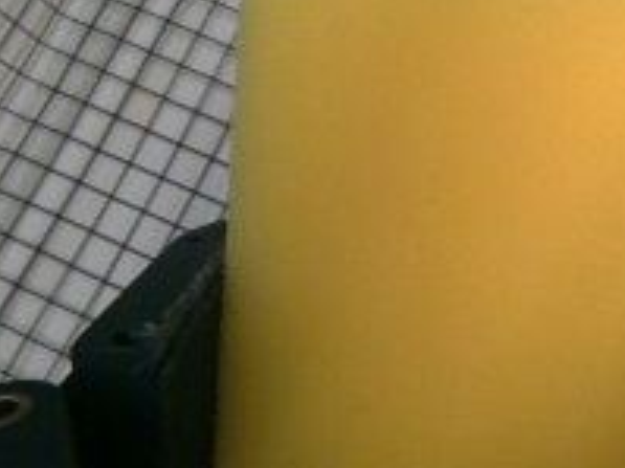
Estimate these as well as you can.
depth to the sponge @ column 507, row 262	0.074 m.
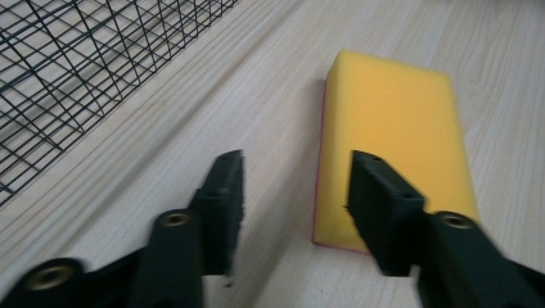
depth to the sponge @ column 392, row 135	0.141 m.
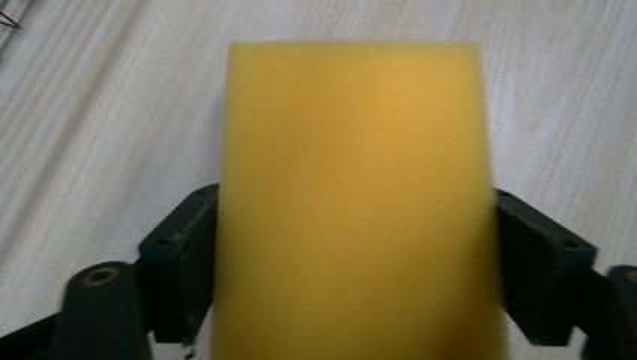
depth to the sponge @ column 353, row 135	0.079 m.
